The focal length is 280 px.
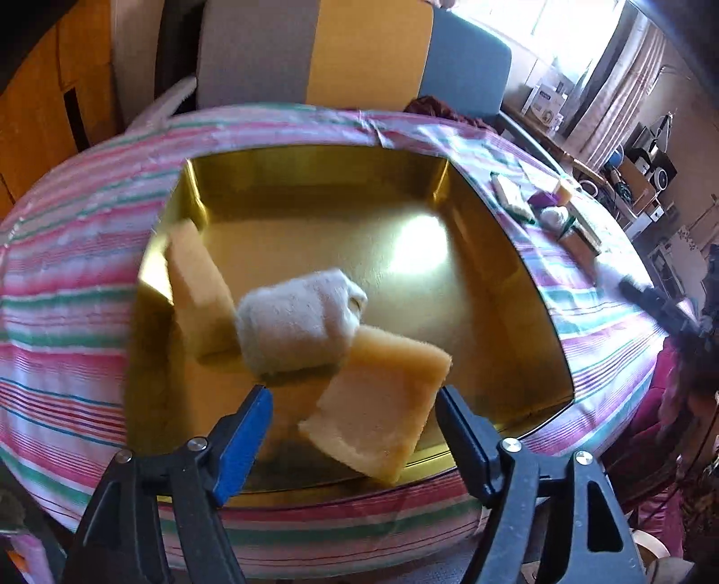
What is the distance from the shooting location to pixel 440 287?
0.230m

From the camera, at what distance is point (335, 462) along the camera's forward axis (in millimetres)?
152

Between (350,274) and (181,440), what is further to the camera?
(350,274)

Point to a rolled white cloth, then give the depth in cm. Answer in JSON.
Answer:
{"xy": [296, 323], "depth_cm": 14.7}

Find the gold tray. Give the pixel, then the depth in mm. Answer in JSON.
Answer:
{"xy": [503, 278], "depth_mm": 214}

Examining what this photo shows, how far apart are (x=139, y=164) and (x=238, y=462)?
414 mm

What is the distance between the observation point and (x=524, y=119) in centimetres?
83.1

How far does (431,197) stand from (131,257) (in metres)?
0.325

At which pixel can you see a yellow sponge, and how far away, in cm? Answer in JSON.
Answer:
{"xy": [382, 404], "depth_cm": 12.9}

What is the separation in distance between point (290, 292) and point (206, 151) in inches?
11.26

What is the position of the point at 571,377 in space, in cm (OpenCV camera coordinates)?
(15.4, 4.5, 14.7)

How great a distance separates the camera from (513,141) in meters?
0.987

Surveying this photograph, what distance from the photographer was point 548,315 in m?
0.169

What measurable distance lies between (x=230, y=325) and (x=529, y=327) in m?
0.217

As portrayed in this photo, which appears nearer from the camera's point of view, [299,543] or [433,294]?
[299,543]

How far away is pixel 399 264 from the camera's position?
23.4cm

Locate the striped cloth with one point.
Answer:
(63, 278)

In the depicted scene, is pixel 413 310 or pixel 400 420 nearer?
pixel 400 420

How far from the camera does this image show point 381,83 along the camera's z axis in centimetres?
67.6

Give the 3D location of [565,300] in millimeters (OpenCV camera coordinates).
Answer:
(263, -16, 268)

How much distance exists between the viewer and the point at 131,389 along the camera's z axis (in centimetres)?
10.6
